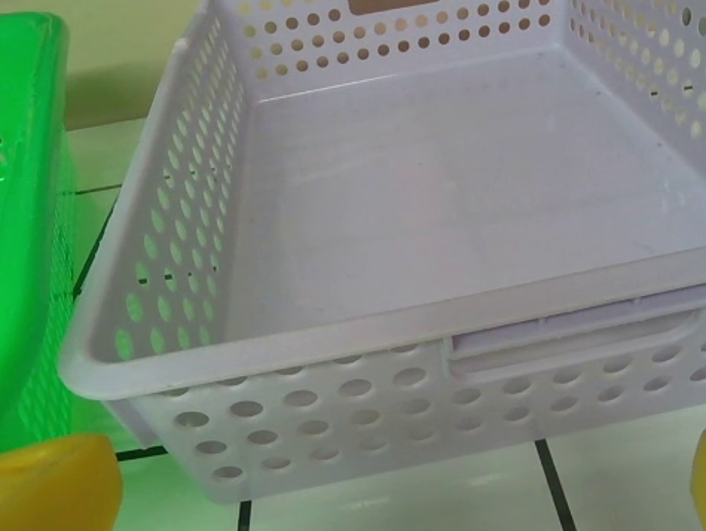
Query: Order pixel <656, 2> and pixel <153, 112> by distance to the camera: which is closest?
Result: pixel <153, 112>
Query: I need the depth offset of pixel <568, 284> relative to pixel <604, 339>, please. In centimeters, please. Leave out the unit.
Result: -2.6
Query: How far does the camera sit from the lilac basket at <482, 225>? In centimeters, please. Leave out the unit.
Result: 27.9
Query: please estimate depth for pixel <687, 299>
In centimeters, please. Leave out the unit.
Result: 14.3
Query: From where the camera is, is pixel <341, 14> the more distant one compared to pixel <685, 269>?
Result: yep
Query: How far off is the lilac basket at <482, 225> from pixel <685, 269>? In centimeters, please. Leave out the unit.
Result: 14.7
